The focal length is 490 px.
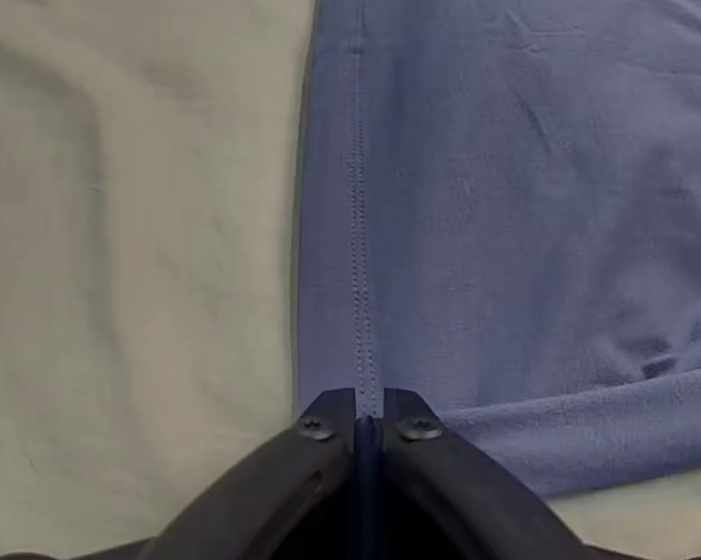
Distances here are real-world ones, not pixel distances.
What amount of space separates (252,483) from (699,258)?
16.2 cm

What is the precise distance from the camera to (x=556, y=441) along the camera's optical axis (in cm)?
12.9

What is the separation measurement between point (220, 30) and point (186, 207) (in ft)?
0.303

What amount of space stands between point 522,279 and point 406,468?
85 mm

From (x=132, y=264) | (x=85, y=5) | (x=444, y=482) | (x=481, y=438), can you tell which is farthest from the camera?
(x=85, y=5)

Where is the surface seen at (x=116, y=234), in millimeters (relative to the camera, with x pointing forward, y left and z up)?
(155, 80, 13)

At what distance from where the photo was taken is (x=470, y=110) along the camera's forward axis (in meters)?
0.172

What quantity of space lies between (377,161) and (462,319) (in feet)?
0.200

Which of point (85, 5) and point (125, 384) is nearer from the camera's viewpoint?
point (125, 384)

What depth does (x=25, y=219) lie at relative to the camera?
0.519 feet

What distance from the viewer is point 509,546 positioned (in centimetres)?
6.3

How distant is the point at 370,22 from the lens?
19.2cm

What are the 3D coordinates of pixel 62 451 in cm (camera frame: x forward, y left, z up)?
(12.9, 8.6, -5.6)

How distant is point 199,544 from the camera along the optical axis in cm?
6.4

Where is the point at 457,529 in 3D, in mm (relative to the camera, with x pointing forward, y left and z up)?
(70, -16, -40)

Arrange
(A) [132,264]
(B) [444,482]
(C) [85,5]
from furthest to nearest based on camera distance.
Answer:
(C) [85,5] → (A) [132,264] → (B) [444,482]

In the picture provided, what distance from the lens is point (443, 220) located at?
0.156m

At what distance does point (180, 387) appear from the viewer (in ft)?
0.451

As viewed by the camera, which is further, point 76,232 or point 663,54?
point 663,54

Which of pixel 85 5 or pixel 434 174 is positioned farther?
pixel 85 5

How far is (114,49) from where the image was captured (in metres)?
0.191

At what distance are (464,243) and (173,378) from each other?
98mm

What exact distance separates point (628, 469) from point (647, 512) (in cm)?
1.7
